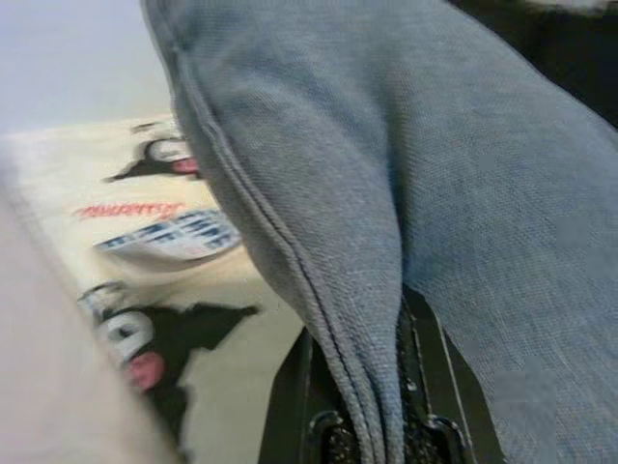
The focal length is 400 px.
Question: Which of point (x=558, y=246) or point (x=480, y=60) is the shorter distance from the camera?
[A] point (x=480, y=60)
[B] point (x=558, y=246)
Answer: B

Question: How far is it from point (x=594, y=229) over to point (x=480, y=60)?
[A] 3.8 cm
[B] 6.6 cm
Answer: B

Question: Nearer to camera: point (x=594, y=229), or point (x=514, y=81)?
[A] point (x=514, y=81)
[B] point (x=594, y=229)
Answer: B

Question: Between point (x=514, y=81) and point (x=353, y=47), what's the distance?
[A] 1.5 cm
[B] 5.5 cm
[C] 2.3 cm
[D] 3.5 cm
Answer: B

Question: Can you tell me which is farther away, point (x=468, y=332) or point (x=300, y=35)?
[A] point (x=300, y=35)
[B] point (x=468, y=332)
Answer: A

Question: Find the depth of point (x=353, y=47).
[A] 12.7 cm
[B] 8.9 cm
Answer: A

Question: Find the real distance, not the image one, between point (x=468, y=332) and point (x=300, y=35).
[A] 10.3 cm
[B] 5.9 cm
[C] 3.4 cm
[D] 17.8 cm
Answer: A

